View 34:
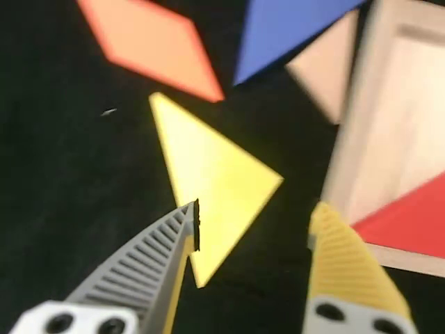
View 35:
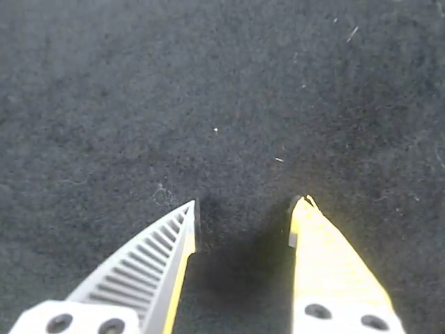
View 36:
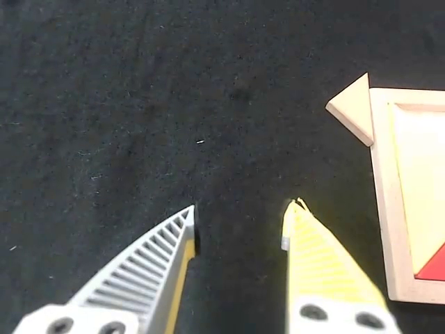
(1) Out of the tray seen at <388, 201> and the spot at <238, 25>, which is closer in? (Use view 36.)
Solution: the tray seen at <388, 201>
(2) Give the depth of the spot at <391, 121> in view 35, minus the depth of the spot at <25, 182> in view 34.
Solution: -0.03 m
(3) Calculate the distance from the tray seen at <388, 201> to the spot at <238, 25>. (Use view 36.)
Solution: roughly 0.15 m
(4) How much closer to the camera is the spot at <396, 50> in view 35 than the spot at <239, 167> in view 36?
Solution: 0.07 m
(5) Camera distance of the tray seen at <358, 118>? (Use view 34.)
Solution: roughly 0.14 m
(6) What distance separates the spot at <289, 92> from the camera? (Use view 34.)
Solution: roughly 0.14 m
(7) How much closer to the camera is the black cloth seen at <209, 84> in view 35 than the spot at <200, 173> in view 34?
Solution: 0.04 m
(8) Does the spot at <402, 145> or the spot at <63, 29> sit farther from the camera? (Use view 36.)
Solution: the spot at <63, 29>
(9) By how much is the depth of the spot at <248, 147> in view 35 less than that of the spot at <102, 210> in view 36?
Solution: 0.05 m
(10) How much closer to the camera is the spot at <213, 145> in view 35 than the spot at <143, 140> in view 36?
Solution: 0.07 m
